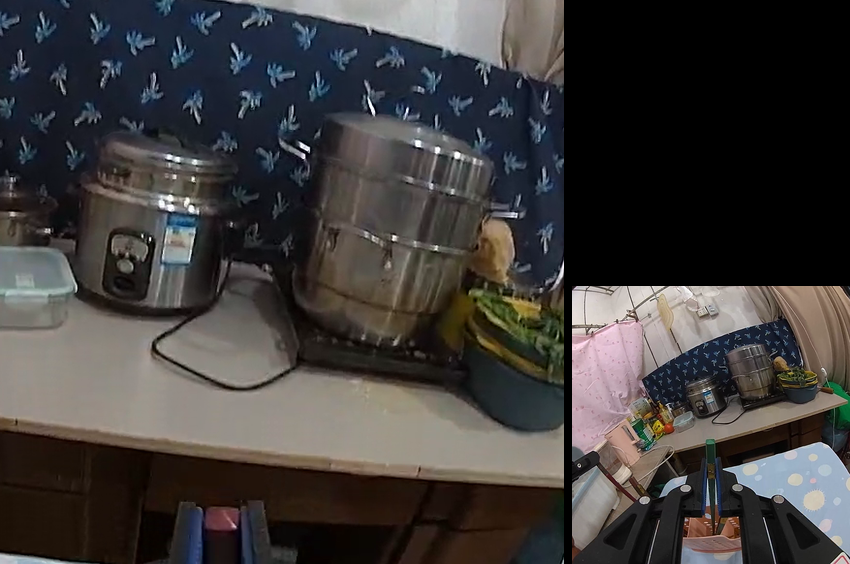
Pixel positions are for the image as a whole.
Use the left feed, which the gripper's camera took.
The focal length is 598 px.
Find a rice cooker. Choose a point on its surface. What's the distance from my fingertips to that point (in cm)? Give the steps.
Where the fingertips would meet: pixel (219, 518), depth: about 13.1 cm
Rice cooker: pixel (152, 239), depth: about 85.9 cm
Ahead = object depth - fingertip depth = 85.9 - 13.1 = 72.8 cm
Right of the fingertips: about -9.9 cm
Down from the fingertips: about -21.5 cm
Straight-line distance = sqrt(ahead^2 + right^2 + down^2) = sqrt(72.8^2 + (-9.9)^2 + (-21.5)^2) = 76.6 cm
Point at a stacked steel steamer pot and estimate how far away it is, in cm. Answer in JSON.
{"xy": [389, 229], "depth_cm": 79.4}
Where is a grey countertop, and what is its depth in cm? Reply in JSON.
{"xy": [123, 404], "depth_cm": 70.1}
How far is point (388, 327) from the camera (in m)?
0.871
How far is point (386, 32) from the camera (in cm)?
98.4
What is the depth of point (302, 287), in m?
0.924
